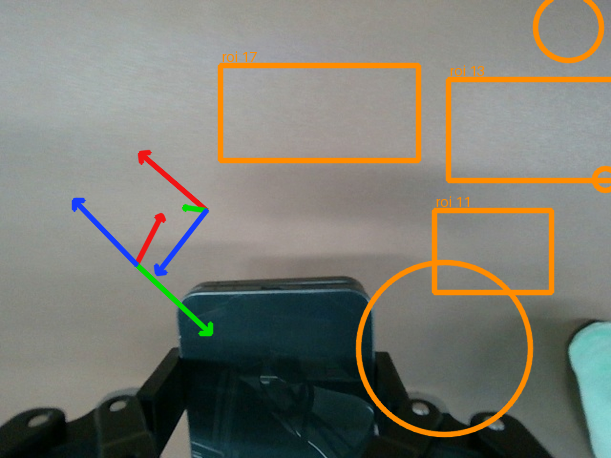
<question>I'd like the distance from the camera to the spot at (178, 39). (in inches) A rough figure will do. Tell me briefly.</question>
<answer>7 inches or so.</answer>
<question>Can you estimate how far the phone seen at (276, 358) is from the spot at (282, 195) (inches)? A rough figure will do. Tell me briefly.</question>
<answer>Somewhere around 4 inches.</answer>
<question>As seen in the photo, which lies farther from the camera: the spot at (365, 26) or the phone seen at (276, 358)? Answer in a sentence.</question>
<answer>The farther one is the spot at (365, 26).</answer>
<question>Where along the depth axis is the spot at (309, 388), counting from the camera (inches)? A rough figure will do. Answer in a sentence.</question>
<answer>I'd estimate 5 inches.</answer>
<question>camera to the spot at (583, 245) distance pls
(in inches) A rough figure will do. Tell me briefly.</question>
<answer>Depth: 9 inches.</answer>
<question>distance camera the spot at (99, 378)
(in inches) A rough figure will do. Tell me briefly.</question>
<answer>About 9 inches from the camera.</answer>
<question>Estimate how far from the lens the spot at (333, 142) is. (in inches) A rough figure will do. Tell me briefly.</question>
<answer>Estimated at 8 inches.</answer>
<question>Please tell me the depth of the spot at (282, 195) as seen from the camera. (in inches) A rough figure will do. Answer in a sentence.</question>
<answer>I'd say 8 inches.</answer>
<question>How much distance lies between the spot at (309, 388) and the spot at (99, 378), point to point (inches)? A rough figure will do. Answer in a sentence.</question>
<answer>The distance is about 6 inches.</answer>
